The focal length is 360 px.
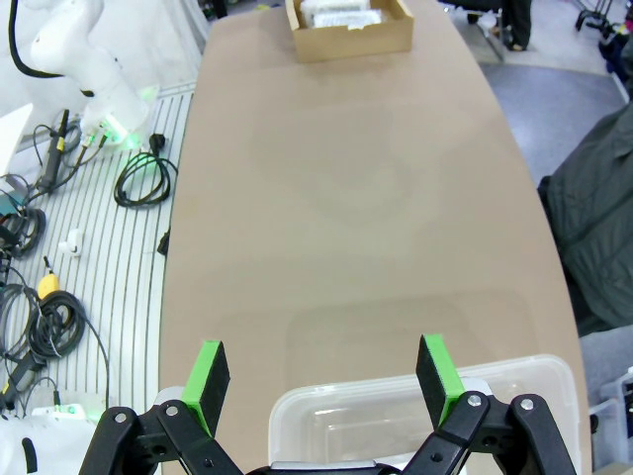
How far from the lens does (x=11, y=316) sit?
656mm

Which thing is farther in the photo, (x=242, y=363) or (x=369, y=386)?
(x=242, y=363)

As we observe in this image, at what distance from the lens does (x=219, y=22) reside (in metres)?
0.805

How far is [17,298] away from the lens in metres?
0.676

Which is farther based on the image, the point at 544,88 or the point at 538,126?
the point at 544,88

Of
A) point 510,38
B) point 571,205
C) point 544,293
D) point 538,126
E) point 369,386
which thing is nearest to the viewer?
point 369,386

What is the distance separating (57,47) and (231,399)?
732 millimetres

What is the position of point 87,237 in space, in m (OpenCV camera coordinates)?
(-0.537, -0.017, 0.727)

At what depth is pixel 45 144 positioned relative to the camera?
92.9 centimetres

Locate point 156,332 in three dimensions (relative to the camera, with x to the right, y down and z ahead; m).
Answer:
(-0.301, 0.164, 0.619)

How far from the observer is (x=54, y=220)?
76.2cm

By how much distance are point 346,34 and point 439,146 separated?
0.967ft

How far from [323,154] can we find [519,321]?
39.3cm

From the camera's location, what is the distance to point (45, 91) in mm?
1485

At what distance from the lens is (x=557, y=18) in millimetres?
2158

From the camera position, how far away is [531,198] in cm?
50.8

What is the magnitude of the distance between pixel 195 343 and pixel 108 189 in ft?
1.752

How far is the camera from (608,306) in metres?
0.496

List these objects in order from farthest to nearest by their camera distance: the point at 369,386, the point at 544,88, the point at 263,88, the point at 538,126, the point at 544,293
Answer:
the point at 544,88
the point at 538,126
the point at 263,88
the point at 544,293
the point at 369,386

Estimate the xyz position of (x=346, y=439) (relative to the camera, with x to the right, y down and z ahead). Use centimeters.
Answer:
(3.6, 24.1, 40.1)

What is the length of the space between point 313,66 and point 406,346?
0.557 m

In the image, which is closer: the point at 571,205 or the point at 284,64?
the point at 571,205

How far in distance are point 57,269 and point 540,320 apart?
0.965m
